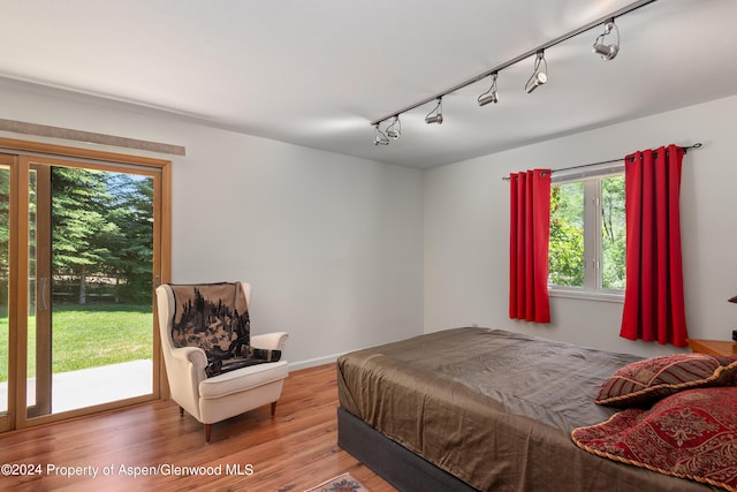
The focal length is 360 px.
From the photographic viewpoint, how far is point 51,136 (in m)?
2.69

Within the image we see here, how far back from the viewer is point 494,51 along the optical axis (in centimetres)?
211

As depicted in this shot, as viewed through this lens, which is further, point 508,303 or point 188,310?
point 508,303

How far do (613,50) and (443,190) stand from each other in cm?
322

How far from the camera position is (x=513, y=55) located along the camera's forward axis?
2166mm

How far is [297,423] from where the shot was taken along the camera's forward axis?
2777mm

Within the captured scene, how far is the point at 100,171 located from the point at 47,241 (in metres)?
0.68

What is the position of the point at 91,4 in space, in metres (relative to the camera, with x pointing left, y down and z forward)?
(1.32, -1.15, 1.71)

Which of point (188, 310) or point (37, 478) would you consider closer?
point (37, 478)

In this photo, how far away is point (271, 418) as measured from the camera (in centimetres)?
286

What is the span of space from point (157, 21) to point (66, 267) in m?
2.16

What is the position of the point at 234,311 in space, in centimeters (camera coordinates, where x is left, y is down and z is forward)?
(120, 59, 319)

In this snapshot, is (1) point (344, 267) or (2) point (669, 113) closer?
(2) point (669, 113)

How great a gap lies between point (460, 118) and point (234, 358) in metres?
2.88

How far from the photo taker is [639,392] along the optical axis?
4.88ft

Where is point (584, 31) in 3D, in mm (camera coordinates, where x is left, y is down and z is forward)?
(-1147, -1137, 1897)

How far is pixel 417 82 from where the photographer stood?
2.52m

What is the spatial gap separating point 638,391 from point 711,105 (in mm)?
2729

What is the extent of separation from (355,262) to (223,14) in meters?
3.15

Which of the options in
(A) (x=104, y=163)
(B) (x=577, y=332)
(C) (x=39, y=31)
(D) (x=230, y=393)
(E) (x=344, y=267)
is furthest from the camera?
(E) (x=344, y=267)

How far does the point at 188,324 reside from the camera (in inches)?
114

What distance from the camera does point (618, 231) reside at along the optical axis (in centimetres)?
343

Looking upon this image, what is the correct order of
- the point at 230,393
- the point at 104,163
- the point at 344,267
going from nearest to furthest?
1. the point at 230,393
2. the point at 104,163
3. the point at 344,267
